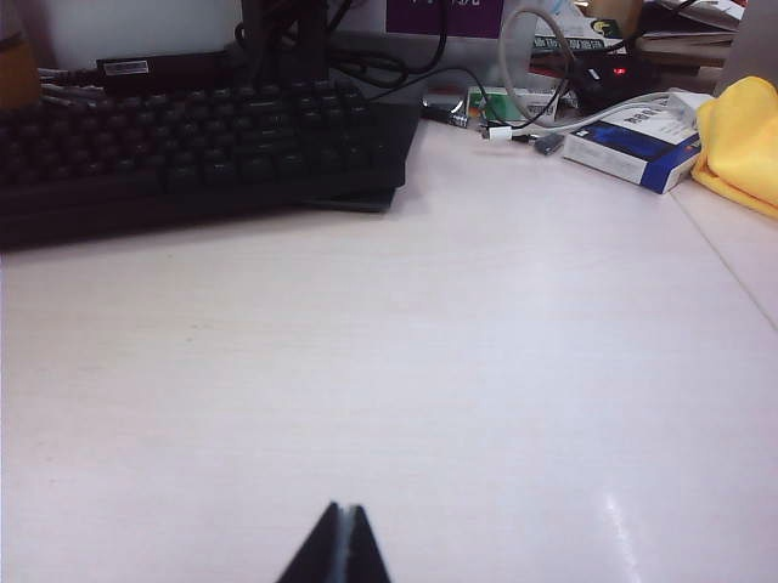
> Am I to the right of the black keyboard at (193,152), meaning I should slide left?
Yes
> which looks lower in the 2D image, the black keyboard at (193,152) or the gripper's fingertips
The gripper's fingertips
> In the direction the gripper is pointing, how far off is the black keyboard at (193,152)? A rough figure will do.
32 cm
